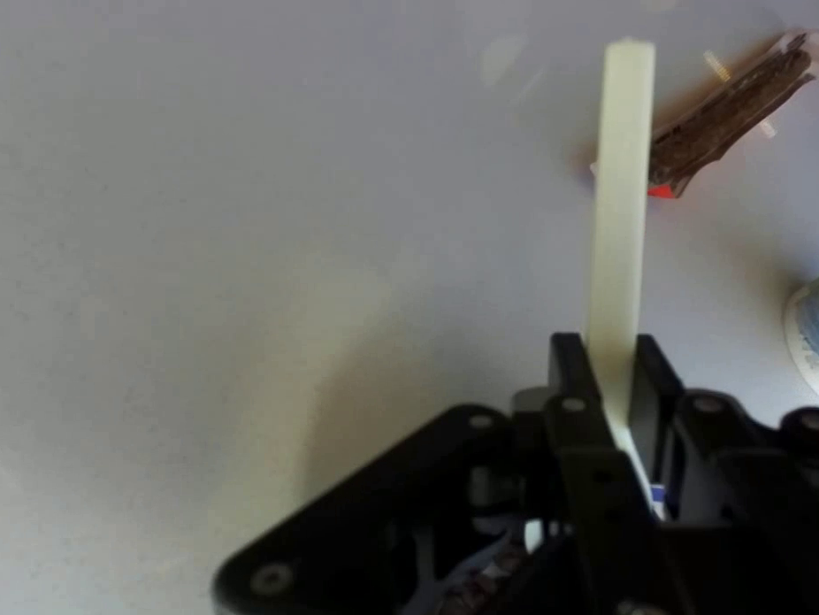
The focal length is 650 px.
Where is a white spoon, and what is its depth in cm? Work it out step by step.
Location: (623, 168)
Opposite edges: (591, 248), (643, 251)
Span in pixels = sqrt((643 - 591)^2 + (251 - 248)^2) = 52 px
Actual span: about 1.3 cm
Distance from the camera = focal length * actual span / span in pixels = 650 * 1.3 / 52 = 16.2 cm
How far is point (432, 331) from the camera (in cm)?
20.3
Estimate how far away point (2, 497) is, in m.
0.137
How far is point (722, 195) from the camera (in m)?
0.305
